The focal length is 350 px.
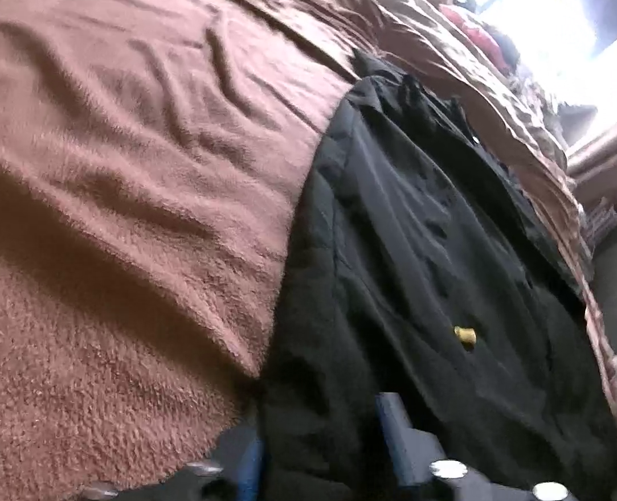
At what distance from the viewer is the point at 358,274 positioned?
0.501 ft

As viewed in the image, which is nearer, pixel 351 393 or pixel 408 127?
pixel 351 393

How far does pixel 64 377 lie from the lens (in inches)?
2.88

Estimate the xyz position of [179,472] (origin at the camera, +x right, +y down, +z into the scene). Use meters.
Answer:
(-0.031, 0.050, 0.066)

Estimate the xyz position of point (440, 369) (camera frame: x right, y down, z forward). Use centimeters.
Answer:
(6.0, 5.2, 14.3)

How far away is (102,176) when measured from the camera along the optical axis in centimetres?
11.6

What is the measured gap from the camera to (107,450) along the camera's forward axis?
0.229 ft

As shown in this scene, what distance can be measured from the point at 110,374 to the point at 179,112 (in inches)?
5.50

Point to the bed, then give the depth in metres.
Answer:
[64, 201], 0.099 metres

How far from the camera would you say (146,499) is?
5.7cm

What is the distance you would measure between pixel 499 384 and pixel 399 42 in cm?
76.6

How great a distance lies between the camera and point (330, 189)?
19.0 centimetres

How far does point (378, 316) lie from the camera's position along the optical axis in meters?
0.139

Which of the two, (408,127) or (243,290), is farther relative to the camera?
(408,127)

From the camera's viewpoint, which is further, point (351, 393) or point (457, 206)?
point (457, 206)

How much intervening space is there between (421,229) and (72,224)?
0.202 m

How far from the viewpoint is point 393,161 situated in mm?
274

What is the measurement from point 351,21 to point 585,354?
29.46 inches
